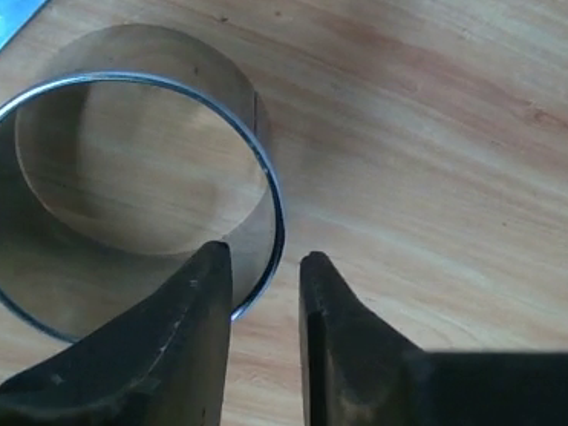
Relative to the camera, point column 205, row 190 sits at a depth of 0.173 meters.
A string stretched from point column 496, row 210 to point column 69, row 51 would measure 0.118 meters.
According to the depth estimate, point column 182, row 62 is 0.142 meters from the camera.
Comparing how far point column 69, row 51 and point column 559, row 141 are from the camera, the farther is point column 559, row 141.
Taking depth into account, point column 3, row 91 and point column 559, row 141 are 0.140 meters apart.
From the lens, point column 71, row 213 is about 0.176 meters away.
